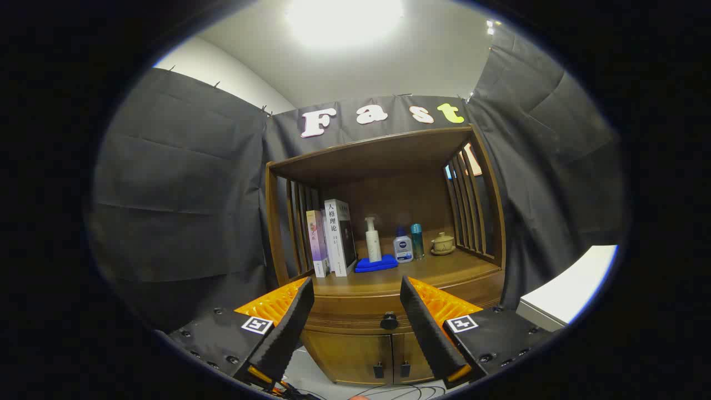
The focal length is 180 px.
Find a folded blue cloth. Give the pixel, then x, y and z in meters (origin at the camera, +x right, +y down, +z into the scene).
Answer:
(376, 264), at (0.059, 0.220, 0.586)

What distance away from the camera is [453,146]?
1.572 ft

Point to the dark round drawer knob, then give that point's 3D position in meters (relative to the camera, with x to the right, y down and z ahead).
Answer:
(389, 320), at (0.058, 0.254, 0.286)

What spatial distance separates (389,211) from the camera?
75.2cm

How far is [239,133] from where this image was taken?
3.307ft

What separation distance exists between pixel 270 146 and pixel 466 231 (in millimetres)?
1374

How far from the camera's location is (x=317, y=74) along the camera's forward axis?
1.379m

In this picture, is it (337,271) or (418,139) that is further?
(337,271)

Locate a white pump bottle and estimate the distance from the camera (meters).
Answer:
(372, 240), 0.645 meters

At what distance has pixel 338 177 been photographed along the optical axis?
2.246 ft

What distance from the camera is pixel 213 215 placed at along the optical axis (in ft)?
2.421

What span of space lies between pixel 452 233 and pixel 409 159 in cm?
39.6

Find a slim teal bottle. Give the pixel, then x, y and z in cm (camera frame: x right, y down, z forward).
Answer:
(417,240), at (21.1, 13.7, 63.0)

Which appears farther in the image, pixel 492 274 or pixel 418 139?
pixel 418 139

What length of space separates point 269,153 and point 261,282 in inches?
39.98

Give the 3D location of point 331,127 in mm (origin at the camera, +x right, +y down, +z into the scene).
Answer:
(-212, -706, 1269)

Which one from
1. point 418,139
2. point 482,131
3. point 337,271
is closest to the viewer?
point 418,139

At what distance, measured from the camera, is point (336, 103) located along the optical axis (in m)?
1.327

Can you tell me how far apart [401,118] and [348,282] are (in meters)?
1.299

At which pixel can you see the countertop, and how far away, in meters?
[444,271], 0.425 meters

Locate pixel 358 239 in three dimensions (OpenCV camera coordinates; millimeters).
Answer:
(-3, 157, 759)

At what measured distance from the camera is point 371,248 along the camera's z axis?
0.641m
